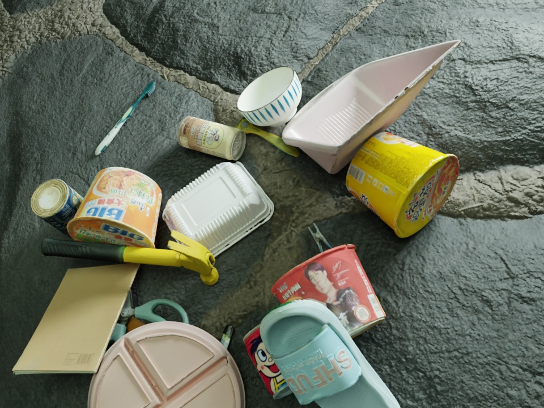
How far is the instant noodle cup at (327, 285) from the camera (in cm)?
72.7
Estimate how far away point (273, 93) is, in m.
0.885
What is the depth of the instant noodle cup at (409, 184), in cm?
77.2
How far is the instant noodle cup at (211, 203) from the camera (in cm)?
88.3
